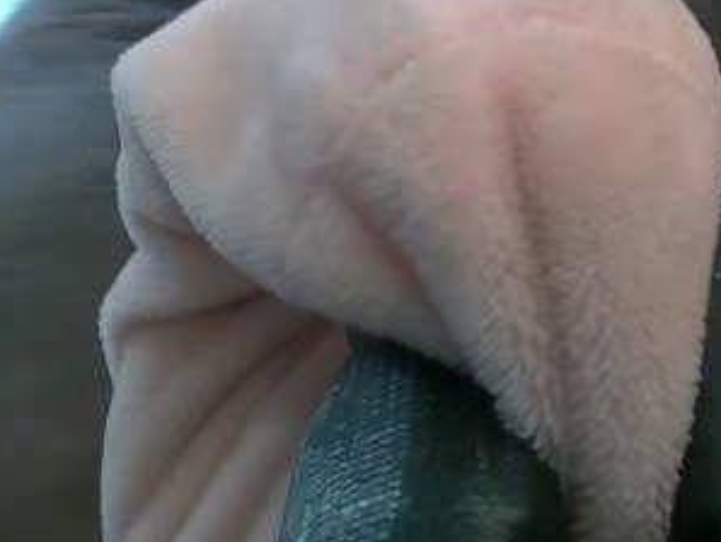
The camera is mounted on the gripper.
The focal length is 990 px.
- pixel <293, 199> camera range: 6.7 cm
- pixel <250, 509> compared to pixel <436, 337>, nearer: pixel <436, 337>
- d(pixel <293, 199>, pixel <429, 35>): 1.5 cm
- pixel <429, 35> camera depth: 6.1 cm
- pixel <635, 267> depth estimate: 5.8 cm
